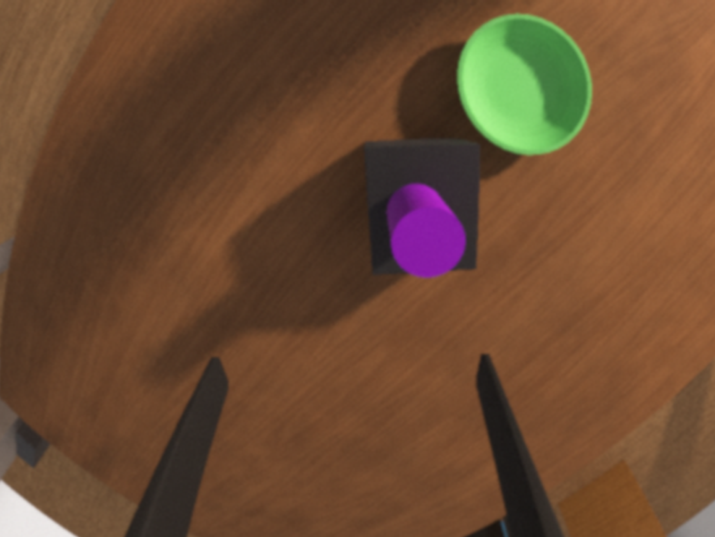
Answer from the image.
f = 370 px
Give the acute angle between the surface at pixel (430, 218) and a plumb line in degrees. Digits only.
90
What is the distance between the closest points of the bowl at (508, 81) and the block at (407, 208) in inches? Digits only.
0.4
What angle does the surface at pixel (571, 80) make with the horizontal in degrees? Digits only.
44
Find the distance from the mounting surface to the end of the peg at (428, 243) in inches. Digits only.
2.0
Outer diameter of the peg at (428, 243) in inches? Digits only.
1.2
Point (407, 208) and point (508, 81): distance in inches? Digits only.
5.1
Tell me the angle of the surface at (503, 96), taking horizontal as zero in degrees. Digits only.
0
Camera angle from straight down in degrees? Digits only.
23
